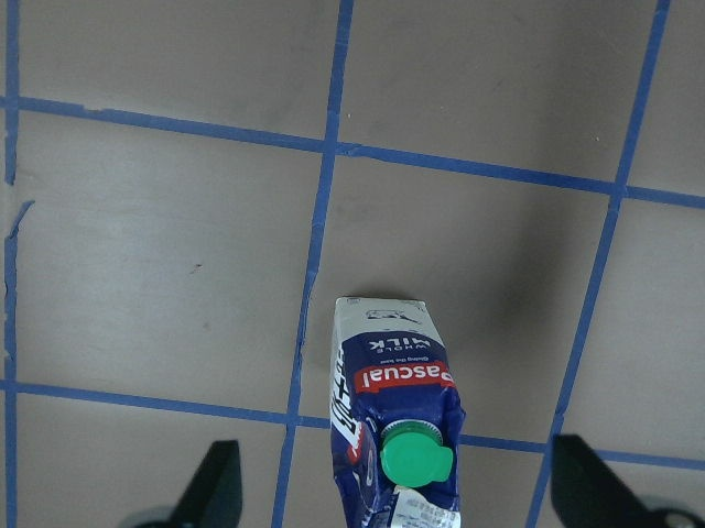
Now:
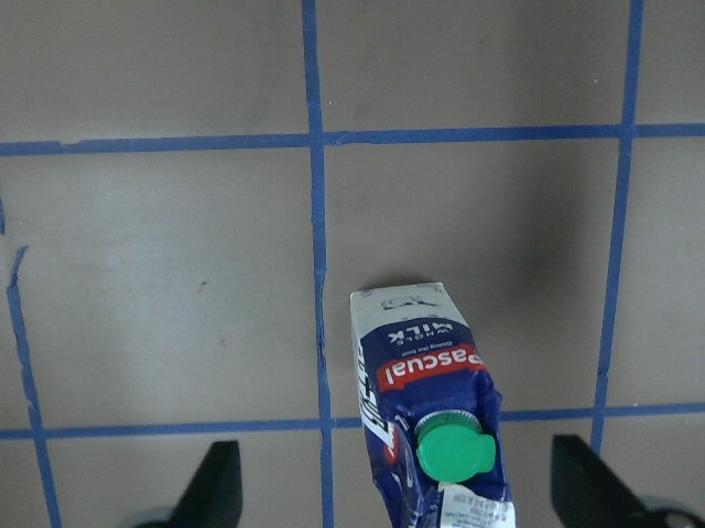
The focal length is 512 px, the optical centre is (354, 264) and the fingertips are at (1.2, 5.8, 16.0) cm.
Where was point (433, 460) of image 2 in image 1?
[394, 463]
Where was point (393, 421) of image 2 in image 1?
[364, 422]
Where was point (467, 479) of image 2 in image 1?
[422, 485]
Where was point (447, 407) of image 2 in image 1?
[415, 417]
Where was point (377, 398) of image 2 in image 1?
[351, 399]
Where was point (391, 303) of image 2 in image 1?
[375, 313]
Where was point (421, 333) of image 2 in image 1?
[400, 345]
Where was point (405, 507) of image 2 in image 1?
[361, 504]
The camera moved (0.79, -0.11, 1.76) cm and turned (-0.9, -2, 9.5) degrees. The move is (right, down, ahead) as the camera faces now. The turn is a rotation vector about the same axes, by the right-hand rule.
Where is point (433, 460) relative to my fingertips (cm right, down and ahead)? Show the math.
Match in image 1: (394, 463)
Lens distortion: small
With the camera's turn undone = (394, 463) rotated by (0.9, 2, -9.5) degrees = (443, 444)
Shift in y = 444 - 460 = -16 px
Pixels from centre = 444 - 264 = 180 px
Depth = (focal length * move down - pixels from centre * move ahead) / shift = (512 * (-0.11) - 180 * 1.76) / (-16) = (-56.32 - 316.8) / (-16) = -373.12 / (-16) = 23.3 cm
Right of the camera = (x - centre x) * depth / focal length = (433 - 354) * 23.3 / 512 = 3.6 cm
Down from the camera = (y - centre y) * depth / focal length = (460 - 264) * 23.3 / 512 = 8.9 cm
From the fingertips = (right, down, depth) - fingertips = (3.6, 8.9, 23.3) - (1.2, 5.8, 16.0) = (2.4, 3.1, 7.3) cm
Between the fingers? no
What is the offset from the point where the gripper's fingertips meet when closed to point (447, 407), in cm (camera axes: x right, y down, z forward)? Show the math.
Match in image 1: (415, 417)
Lens distortion: small, but the point shifts too little to triangulate reliably
Depth by eye: about 24.1 cm
Right of the camera = (x - centre x) * depth / focal length = (447 - 354) * 24.1 / 512 = 4.4 cm
Down from the camera = (y - centre y) * depth / focal length = (407 - 264) * 24.1 / 512 = 6.7 cm
From the fingertips = (right, down, depth) - fingertips = (4.4, 6.7, 24.1) - (1.2, 5.8, 16.0) = (3.2, 0.9, 8.1) cm
Between the fingers? no
